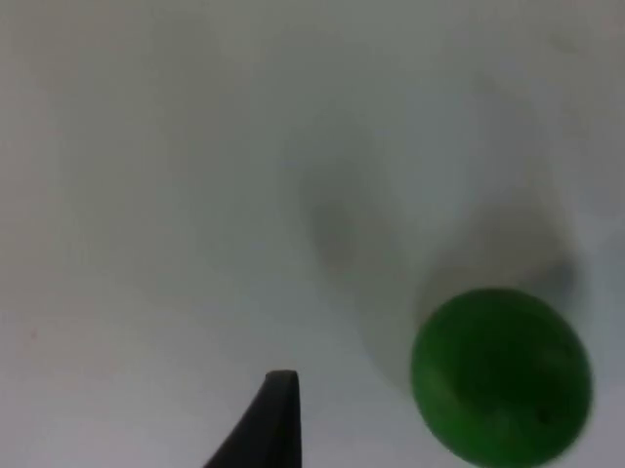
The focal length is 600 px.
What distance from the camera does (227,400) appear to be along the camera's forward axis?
171 millimetres

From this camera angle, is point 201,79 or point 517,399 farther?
point 201,79

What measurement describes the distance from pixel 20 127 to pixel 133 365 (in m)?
0.071

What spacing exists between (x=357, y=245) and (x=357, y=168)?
0.071 ft

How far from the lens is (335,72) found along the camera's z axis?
162 mm

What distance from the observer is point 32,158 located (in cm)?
16.0

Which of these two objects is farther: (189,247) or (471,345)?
(189,247)

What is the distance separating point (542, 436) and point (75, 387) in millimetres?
122

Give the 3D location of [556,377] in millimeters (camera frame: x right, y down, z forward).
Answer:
(54, 30, 135)

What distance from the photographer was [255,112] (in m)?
0.162

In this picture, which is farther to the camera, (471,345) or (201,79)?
(201,79)

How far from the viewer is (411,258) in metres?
0.169

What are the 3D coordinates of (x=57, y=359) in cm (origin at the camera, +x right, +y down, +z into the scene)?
(-7.2, 3.2, 16.7)

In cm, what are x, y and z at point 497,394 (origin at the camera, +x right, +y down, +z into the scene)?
(4.0, 3.4, 13.5)

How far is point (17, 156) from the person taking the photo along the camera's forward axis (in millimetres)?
160

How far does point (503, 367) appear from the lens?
0.136 metres

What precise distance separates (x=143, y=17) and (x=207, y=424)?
113 mm

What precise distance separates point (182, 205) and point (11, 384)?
6.9cm

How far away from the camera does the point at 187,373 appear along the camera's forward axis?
0.556ft

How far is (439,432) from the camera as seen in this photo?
0.145 m

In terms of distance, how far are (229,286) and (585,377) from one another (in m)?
0.093
